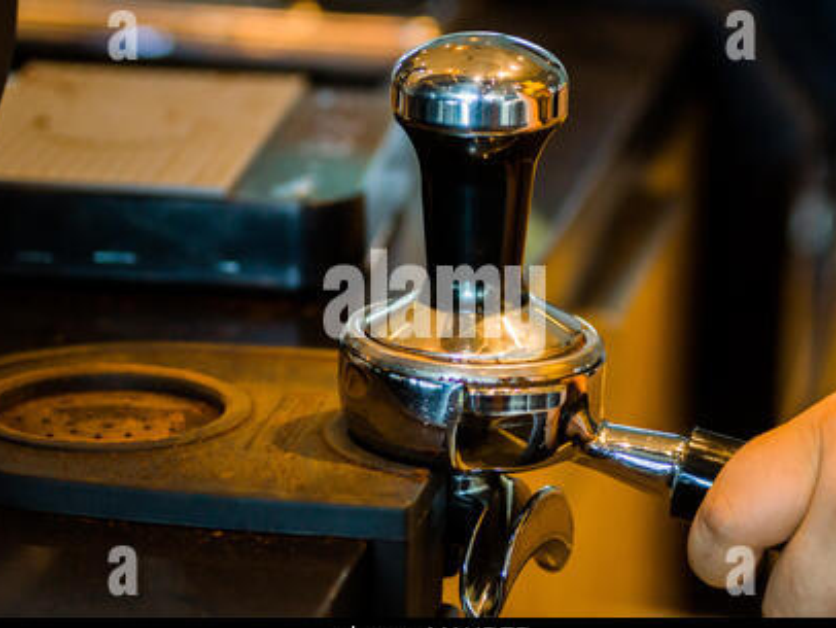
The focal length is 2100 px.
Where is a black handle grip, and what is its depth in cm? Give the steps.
Location: (699, 470)
Edges: (674, 515), (719, 435)
Apparent span = sqrt((719 - 674)^2 + (515 - 435)^2) = 92 px
True span ≈ 2.5 cm
Distance from the camera = focal length * true span / apparent span = 2100 * 2.5 / 92 = 57.1 cm
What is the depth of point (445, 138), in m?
0.56
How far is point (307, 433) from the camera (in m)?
0.59
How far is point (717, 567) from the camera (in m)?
0.56
